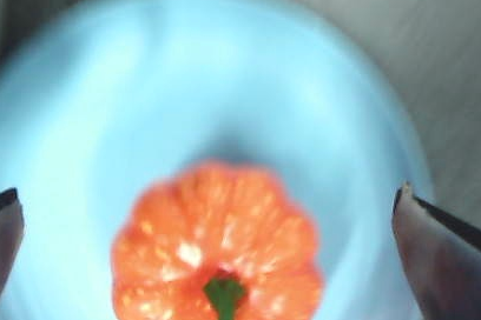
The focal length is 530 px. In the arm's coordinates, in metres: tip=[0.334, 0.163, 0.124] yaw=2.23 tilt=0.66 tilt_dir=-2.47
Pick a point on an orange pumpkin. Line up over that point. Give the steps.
Orange pumpkin: pixel (215, 280)
Spot straight below the gripper: (209, 219)
Error right in the picture ~ 0.002 m
Error up in the picture ~ -0.020 m
Picture right, in the arm's axes = (cos(yaw), sin(yaw)) = (cos(2.23), sin(2.23)) = (-0.612, 0.790)
Picture up, in the arm's axes = (-sin(yaw), cos(yaw)) = (-0.790, -0.612)
Move = error right * picture right + error up * picture up = 0.002 * (-0.612, 0.790) + (-0.020) * (-0.790, -0.612) = (0.015, 0.014) m
Goal = tip + move = (0.334, 0.163) + (0.015, 0.014) = (0.349, 0.177) m
Length of the move = sqrt(0.015**2 + 0.014**2) = 0.021 m
Lined up to begin with (within 0.02 m)? 0.021 >= 0.02, so no
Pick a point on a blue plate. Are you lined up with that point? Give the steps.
Blue plate: pixel (178, 91)
Spot straight below the gripper: (209, 219)
Error right in the picture ~ -0.015 m
Error up in the picture ~ 0.064 m
Picture right, in the arm's axes = (cos(yaw), sin(yaw)) = (cos(2.23), sin(2.23)) = (-0.612, 0.790)
Picture up, in the arm's axes = (-sin(yaw), cos(yaw)) = (-0.790, -0.612)
Move = error right * picture right + error up * picture up = -0.015 * (-0.612, 0.790) + 0.064 * (-0.790, -0.612) = (-0.041, -0.051) m
Goal = tip + move = (0.334, 0.163) + (-0.041, -0.051) = (0.293, 0.112) m
Length of the move = sqrt((-0.041)**2 + (-0.051)**2) = 0.065 m
Lined up (within 0.02 m)? 0.065 >= 0.02, so no
